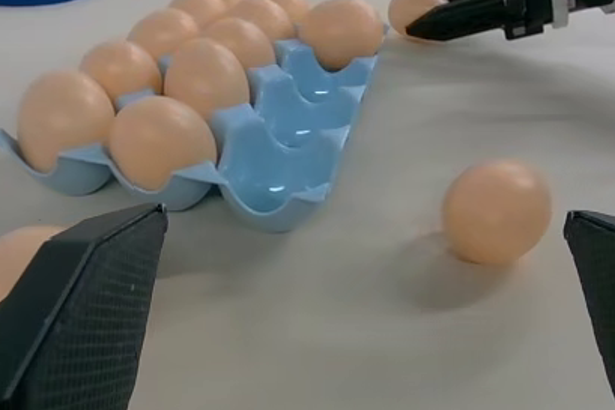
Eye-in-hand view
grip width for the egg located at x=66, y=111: 1.6 inches
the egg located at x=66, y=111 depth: 9.5 inches
